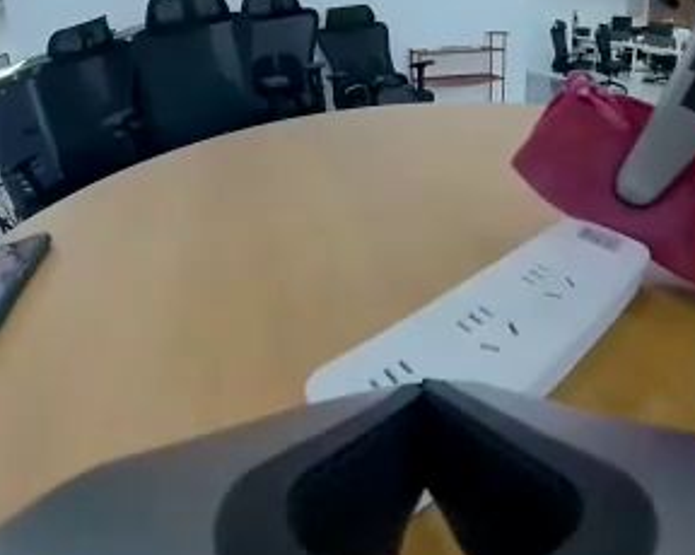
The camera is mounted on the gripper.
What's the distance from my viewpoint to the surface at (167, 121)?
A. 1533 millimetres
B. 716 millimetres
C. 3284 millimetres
A

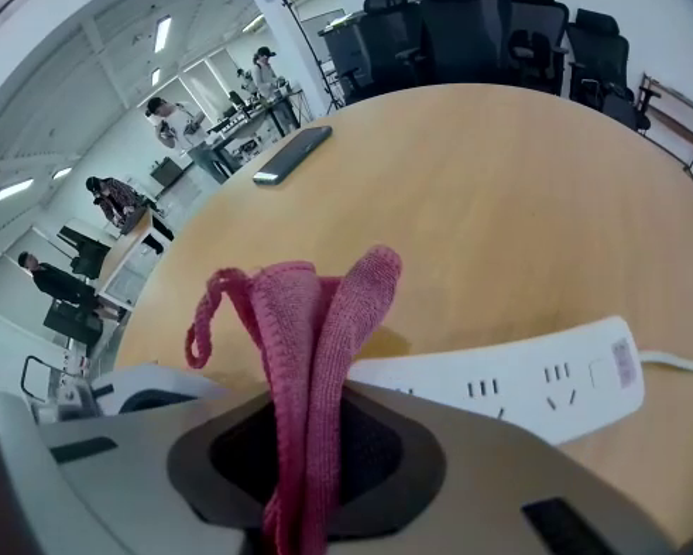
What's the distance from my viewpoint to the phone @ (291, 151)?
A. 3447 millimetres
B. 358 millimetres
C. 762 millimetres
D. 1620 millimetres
B

